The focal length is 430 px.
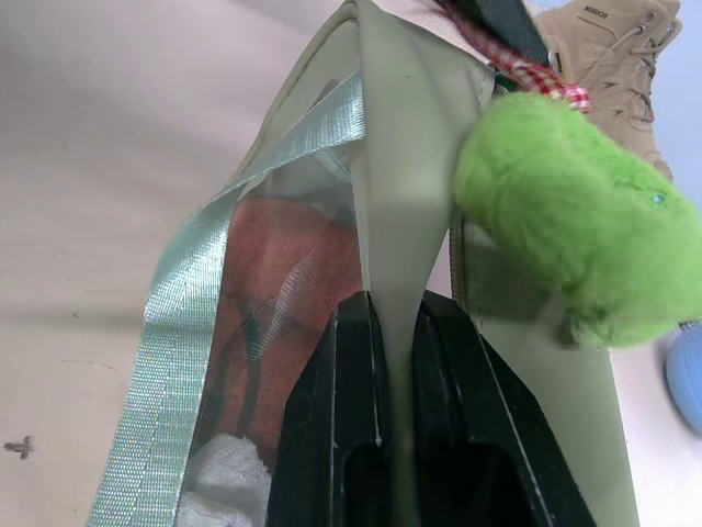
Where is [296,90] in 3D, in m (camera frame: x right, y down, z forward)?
(-0.017, -0.060, 0.151)

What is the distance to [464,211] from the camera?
89mm

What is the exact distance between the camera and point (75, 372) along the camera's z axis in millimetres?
169

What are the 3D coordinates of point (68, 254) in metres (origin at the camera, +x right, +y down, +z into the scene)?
(-0.122, -0.003, 0.188)

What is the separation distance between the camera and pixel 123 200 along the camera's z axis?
0.690ft

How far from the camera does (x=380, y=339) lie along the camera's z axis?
0.071m

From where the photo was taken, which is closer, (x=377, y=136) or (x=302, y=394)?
(x=302, y=394)

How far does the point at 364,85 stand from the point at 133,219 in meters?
0.156

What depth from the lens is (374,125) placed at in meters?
0.094

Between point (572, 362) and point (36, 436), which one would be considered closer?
point (572, 362)

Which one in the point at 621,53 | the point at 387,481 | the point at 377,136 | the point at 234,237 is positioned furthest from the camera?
the point at 621,53

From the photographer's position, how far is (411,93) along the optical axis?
98 mm

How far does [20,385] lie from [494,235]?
0.177 meters

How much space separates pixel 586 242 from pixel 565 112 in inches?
1.13

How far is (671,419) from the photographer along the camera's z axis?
1.245ft

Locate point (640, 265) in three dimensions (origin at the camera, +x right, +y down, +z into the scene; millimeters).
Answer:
(47, 1, 68)

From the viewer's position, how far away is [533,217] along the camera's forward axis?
0.250ft

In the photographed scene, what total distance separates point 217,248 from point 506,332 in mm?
90

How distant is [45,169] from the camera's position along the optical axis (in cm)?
19.8

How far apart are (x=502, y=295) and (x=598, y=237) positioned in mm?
28

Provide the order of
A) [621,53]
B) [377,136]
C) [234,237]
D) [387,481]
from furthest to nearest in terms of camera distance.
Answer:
[621,53] → [234,237] → [377,136] → [387,481]

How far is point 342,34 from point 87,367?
0.158 metres

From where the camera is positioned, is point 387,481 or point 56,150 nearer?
point 387,481
